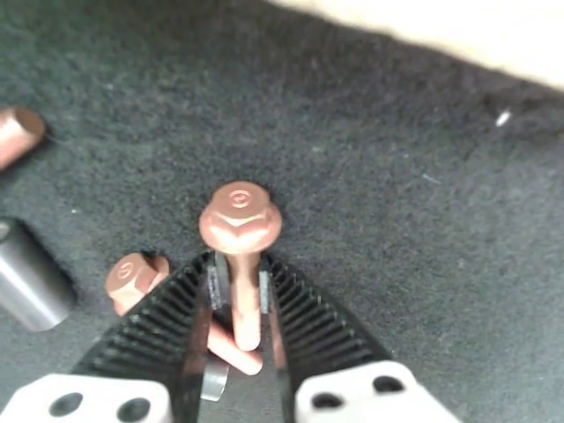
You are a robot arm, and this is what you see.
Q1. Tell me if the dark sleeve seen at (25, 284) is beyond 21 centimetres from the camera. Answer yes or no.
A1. No

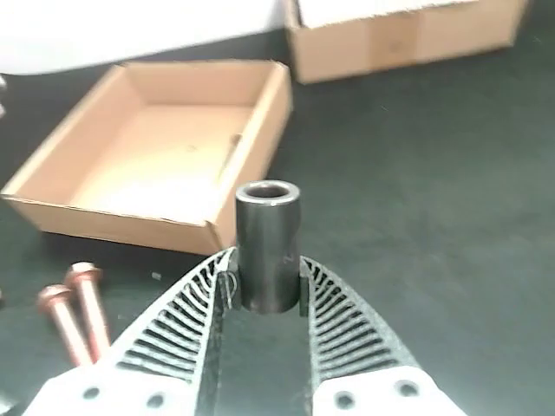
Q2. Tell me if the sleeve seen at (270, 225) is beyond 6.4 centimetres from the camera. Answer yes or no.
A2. Yes

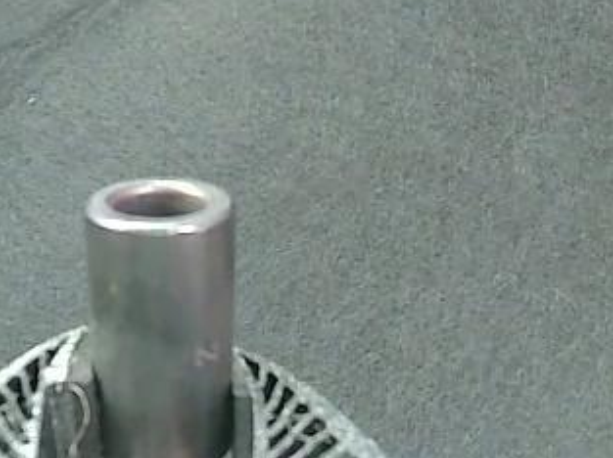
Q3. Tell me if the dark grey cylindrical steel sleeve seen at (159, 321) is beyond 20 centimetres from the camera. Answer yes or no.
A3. No

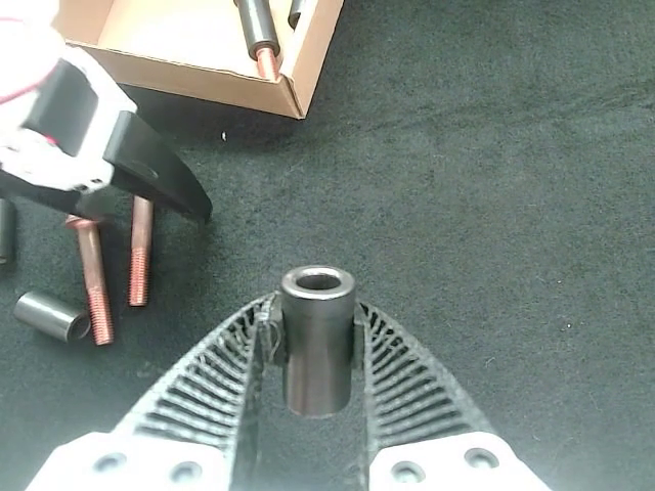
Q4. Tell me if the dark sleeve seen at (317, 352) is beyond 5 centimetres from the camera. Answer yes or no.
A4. Yes

